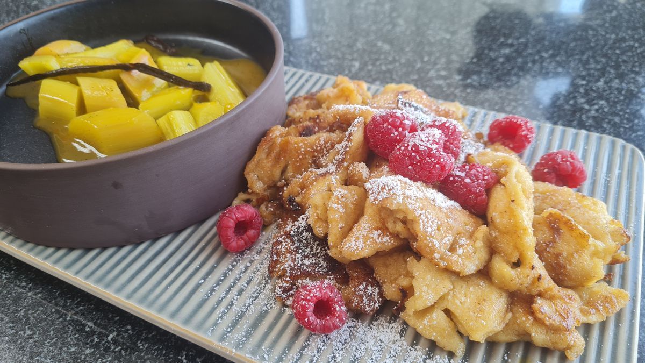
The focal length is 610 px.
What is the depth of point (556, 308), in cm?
21.7
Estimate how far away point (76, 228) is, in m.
0.253
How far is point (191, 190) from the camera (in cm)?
26.1
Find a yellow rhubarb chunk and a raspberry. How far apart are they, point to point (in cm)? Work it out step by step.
Yellow rhubarb chunk: at (116, 130), depth ≈ 25.8 cm
Raspberry: at (422, 157), depth ≈ 23.4 cm
Gap across the image ≈ 12.7 cm
Depth gap = 25.8 - 23.4 = 2.4 cm
Distance = √(gap across the image² + depth gap²) = √(12.7² + 2.4²) = 12.9 cm
